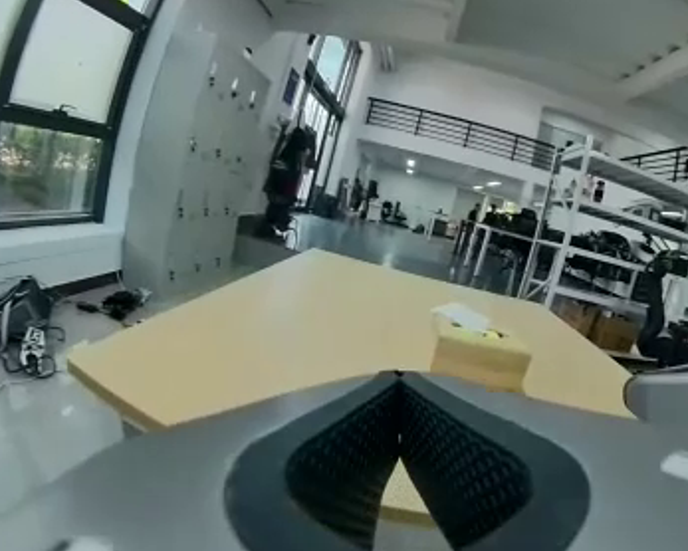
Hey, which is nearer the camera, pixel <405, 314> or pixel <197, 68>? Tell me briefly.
It looks like pixel <405, 314> is nearer.
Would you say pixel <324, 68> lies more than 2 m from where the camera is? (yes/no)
Yes
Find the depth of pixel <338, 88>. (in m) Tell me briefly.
Depth: 4.59 m.
